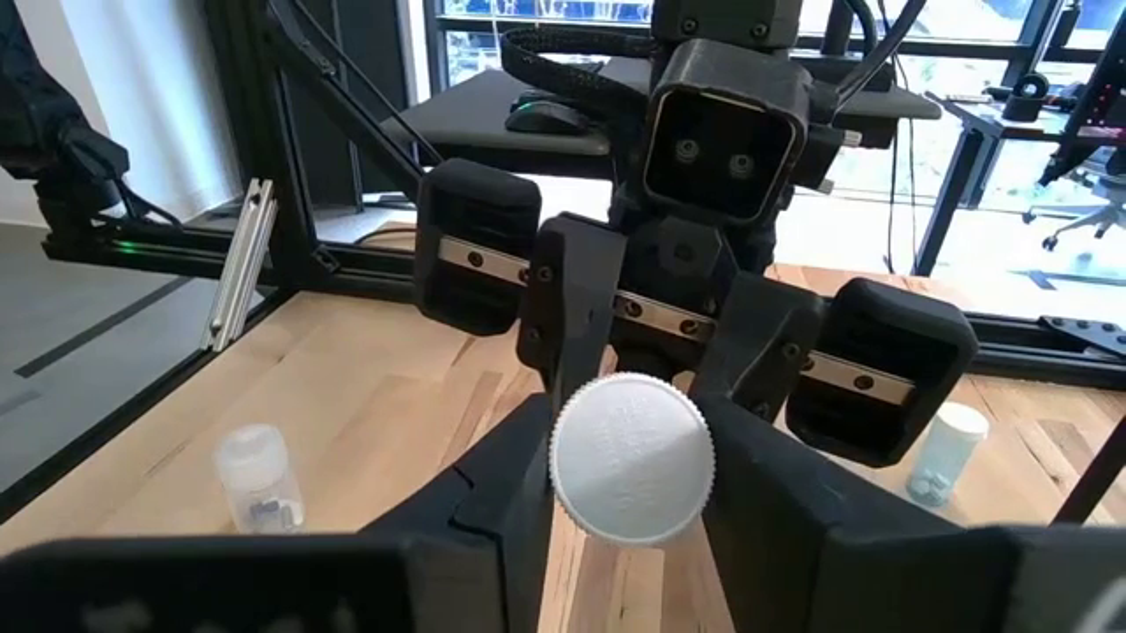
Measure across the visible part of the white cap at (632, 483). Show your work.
True span ≈ 2.6 cm
Opposite edges: (632, 373), (632, 545)
Span in pixels = 545 − 373 = 172 px
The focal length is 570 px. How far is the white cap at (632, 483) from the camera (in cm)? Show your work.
Depth = focal length × true span ÷ span in pixels = 570 × 2.6 ÷ 172 = 8.6 cm
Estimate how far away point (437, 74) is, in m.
3.368
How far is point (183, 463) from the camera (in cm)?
35.3
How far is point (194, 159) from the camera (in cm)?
279.0
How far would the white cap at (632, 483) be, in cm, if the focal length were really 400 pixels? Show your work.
Depth = focal length × true span ÷ span in pixels = 400 × 2.6 ÷ 172 = 6.0 cm
